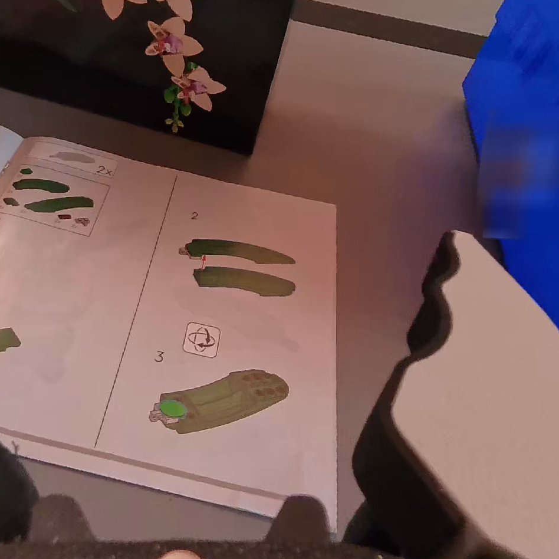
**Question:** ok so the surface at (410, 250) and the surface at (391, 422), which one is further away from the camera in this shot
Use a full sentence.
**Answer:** Between the surface at (410, 250) and the surface at (391, 422), the one lying at greater depth is the surface at (410, 250).

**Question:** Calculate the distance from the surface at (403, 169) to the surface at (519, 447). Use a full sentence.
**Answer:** Between the surface at (403, 169) and the surface at (519, 447), the distance is 276 millimetres.

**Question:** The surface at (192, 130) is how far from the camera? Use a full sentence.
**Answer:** The surface at (192, 130) has a depth from the camera of 289 millimetres.

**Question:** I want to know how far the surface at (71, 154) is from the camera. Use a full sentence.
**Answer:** Along the camera's viewing axis, the surface at (71, 154) is 264 millimetres out.

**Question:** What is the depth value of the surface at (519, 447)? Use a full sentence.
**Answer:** The surface at (519, 447) has a depth from the camera of 77 millimetres.

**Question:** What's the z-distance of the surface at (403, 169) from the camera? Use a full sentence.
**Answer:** In camera coordinates, the surface at (403, 169) has a depth of 331 millimetres.

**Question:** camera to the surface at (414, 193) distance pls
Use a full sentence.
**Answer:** The surface at (414, 193) lies at roughly 319 millimetres from the camera.

